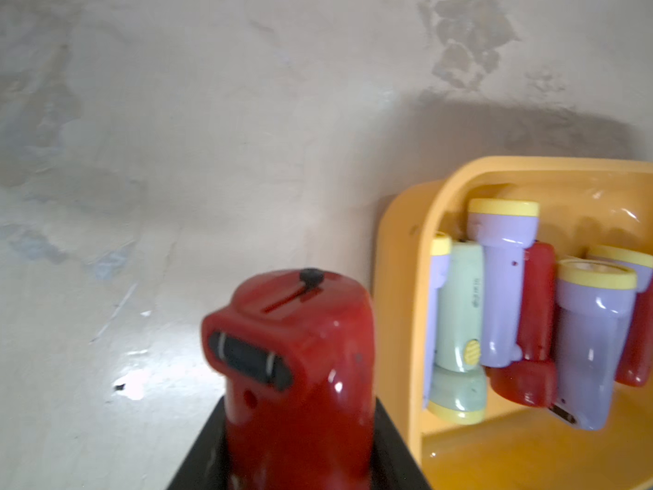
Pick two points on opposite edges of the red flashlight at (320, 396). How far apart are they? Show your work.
Actual size ≈ 3.1 cm
Opposite edges: (225, 396), (373, 396)
Size in the image = 373 - 225 = 148 px
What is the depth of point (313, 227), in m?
0.218
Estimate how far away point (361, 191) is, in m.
0.227
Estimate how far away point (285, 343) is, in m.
0.056
